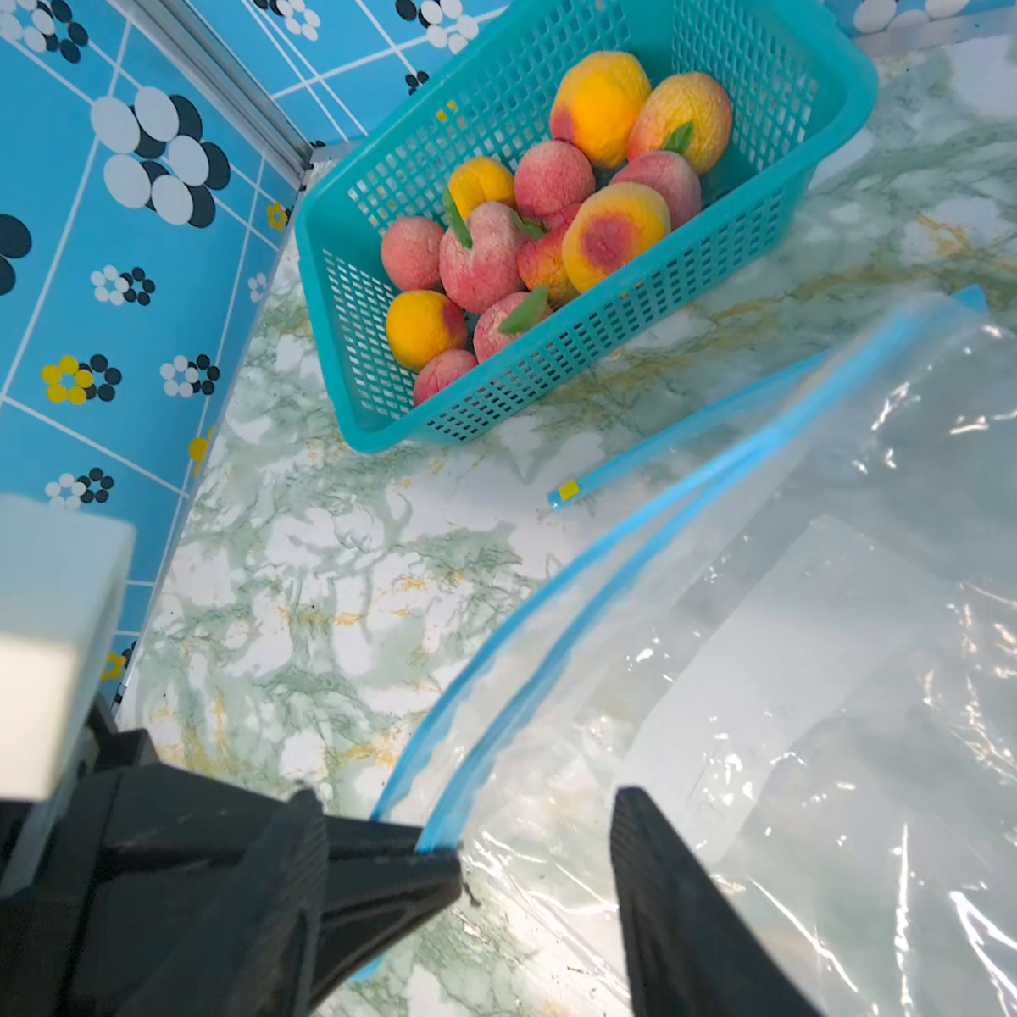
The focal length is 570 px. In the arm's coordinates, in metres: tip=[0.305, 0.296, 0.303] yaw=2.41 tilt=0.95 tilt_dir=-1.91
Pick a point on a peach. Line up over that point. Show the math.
Peach: pixel (619, 224)
Where the gripper would land: (686, 769)
Error right in the picture ≈ 0.012 m (measured in the arm's xy plane; from this camera angle, the point appears left of the landing spot)
Error up in the picture ≈ 0.297 m
Picture right, in the arm's axes = (cos(yaw), sin(yaw)) = (cos(2.41), sin(2.41)) = (-0.744, 0.668)
Picture up, in the arm's axes = (-sin(yaw), cos(yaw)) = (-0.668, -0.744)
Move = error right * picture right + error up * picture up = 0.012 * (-0.744, 0.668) + 0.297 * (-0.668, -0.744) = (-0.207, -0.213) m
Target = tip + move = (0.305, 0.296) + (-0.207, -0.213) = (0.098, 0.083) m
Length of the move = sqrt((-0.207)^2 + (-0.213)^2) = 0.297 m
Lined up to begin with (within 0.02 m)? 0.297 >= 0.02, so no
